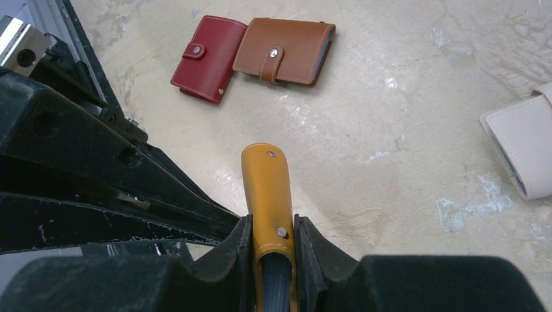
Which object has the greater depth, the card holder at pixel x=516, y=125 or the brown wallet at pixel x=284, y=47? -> The brown wallet
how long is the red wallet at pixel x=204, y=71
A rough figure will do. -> 11 cm
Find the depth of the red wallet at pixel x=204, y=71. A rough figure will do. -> 35 cm
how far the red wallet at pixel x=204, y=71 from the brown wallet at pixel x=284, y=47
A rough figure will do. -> 11 cm
